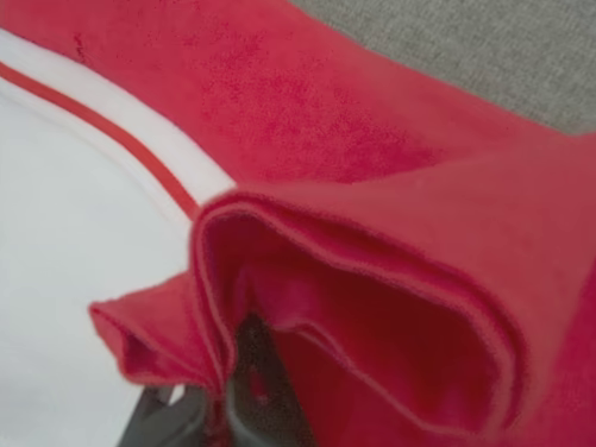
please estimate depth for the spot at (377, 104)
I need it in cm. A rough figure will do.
15
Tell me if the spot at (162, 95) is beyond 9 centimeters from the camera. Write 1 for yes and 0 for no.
1
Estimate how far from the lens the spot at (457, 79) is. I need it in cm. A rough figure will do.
16
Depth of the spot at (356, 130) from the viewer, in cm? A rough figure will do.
15
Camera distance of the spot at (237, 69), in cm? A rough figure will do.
16
